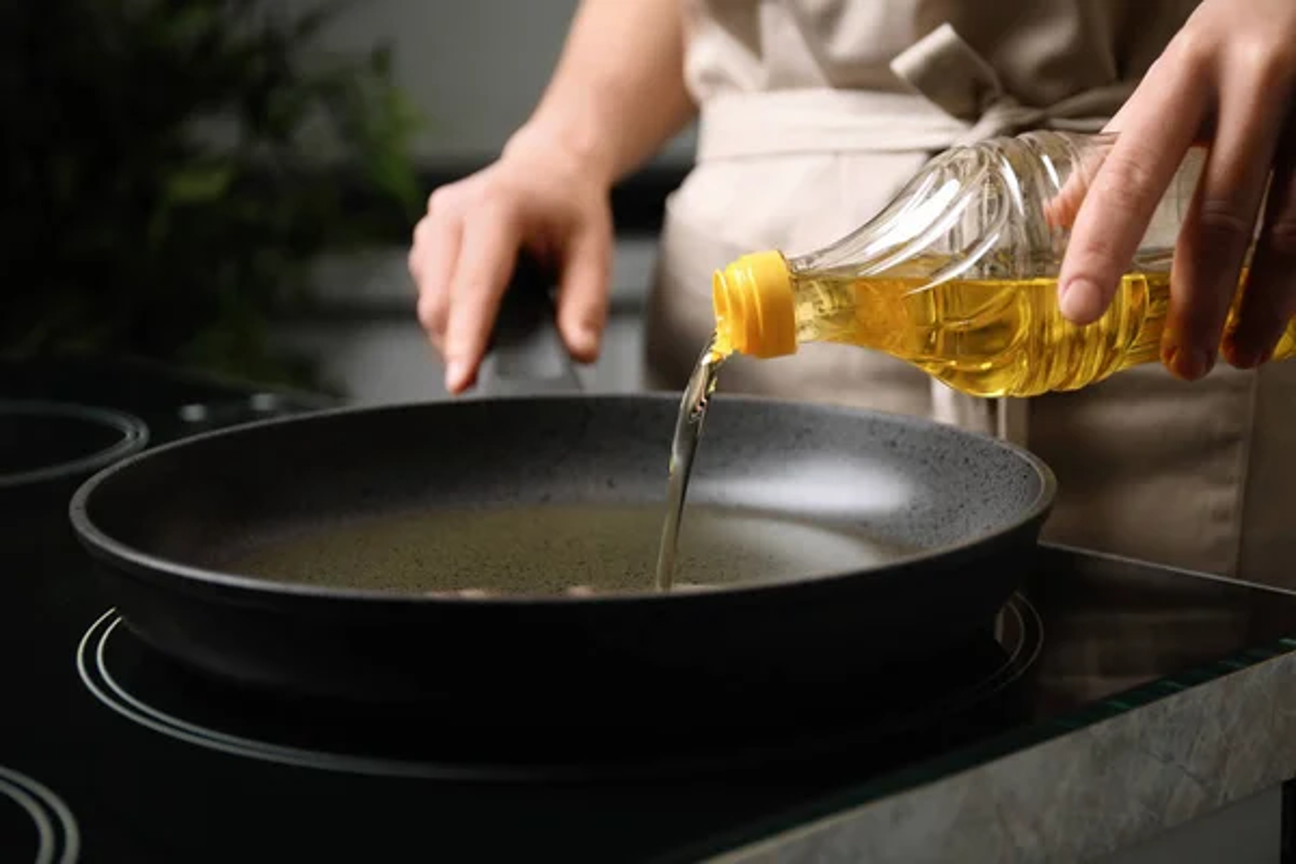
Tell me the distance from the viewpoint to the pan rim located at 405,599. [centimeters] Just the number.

58.5

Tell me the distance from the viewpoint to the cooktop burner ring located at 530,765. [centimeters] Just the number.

60.9

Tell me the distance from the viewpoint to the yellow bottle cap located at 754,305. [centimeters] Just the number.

71.1

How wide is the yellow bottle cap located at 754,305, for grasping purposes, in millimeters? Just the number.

31

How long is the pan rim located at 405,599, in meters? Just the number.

0.263

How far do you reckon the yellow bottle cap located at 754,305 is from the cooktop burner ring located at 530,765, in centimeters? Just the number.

17.4

